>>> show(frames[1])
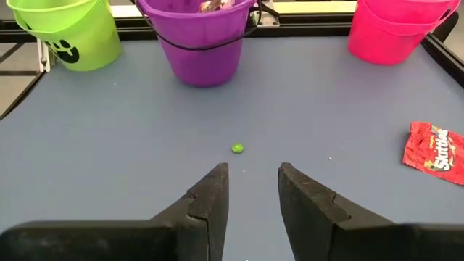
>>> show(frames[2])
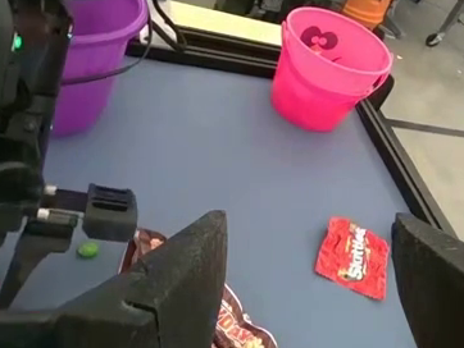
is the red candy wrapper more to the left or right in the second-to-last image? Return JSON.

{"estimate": "right"}

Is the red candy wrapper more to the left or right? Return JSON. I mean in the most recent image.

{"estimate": "right"}

